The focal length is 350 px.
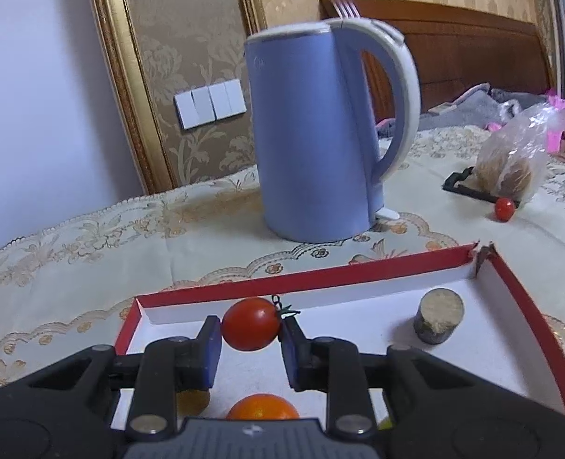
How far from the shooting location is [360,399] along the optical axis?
70mm

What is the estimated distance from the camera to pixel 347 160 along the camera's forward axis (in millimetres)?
353

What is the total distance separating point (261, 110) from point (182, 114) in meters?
0.52

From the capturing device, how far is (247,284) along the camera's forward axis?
0.29 m

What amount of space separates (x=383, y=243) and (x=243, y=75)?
0.66m

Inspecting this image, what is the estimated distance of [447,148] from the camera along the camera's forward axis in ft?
1.96

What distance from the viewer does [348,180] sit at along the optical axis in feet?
1.19

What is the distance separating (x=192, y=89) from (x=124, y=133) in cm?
21.3

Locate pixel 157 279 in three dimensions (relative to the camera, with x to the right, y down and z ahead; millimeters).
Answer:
(-140, 56, 372)

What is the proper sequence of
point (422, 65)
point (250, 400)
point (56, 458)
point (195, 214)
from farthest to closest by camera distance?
point (422, 65) → point (195, 214) → point (250, 400) → point (56, 458)

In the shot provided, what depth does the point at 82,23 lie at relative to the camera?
657 mm

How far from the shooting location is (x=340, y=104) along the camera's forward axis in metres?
0.33

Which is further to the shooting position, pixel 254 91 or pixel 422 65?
pixel 422 65

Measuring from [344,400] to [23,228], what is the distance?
3.228ft

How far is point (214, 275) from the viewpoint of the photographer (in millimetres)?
367

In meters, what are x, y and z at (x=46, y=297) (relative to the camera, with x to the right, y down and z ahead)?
(-0.299, 0.086, 0.365)

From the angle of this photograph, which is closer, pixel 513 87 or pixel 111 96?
pixel 111 96

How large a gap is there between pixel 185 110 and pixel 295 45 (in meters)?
0.57

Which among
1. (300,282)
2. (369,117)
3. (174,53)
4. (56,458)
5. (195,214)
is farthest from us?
(174,53)

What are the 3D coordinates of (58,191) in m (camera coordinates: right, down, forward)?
(-0.585, -0.104, 0.780)

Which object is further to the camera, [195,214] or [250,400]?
[195,214]

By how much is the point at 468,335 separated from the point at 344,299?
0.11m

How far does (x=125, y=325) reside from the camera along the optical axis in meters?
0.26
